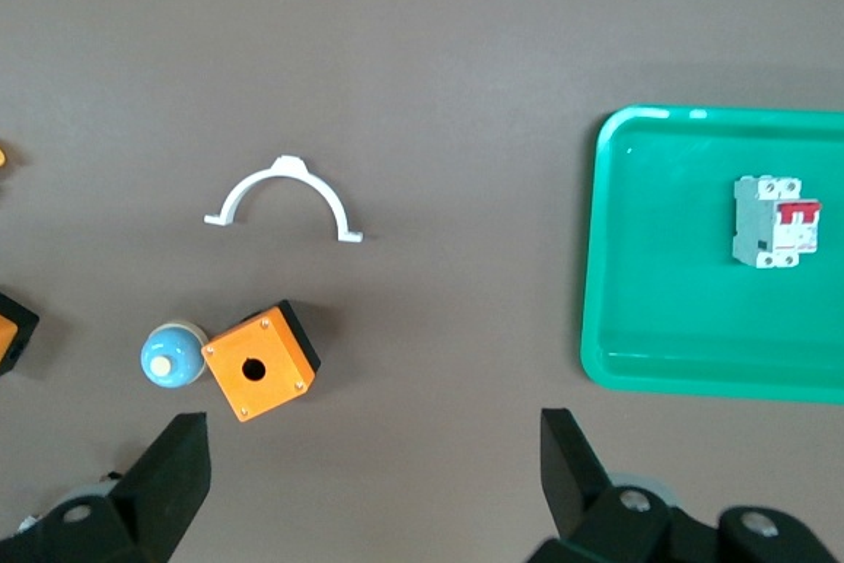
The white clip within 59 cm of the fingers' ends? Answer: Yes.
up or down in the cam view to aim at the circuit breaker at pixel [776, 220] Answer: Up.
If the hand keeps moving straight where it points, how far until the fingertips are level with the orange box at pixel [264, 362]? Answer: 33.0 cm.
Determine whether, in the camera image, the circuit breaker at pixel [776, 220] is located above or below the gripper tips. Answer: Above.
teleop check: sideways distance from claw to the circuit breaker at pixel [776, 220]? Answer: 31.2 cm to the right.
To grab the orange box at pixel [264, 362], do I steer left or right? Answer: Left.
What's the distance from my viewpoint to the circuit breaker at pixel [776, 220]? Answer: 45.8 cm.
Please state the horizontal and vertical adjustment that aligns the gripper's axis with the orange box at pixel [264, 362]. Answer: 11.8 cm to the left, 11.0 cm down.
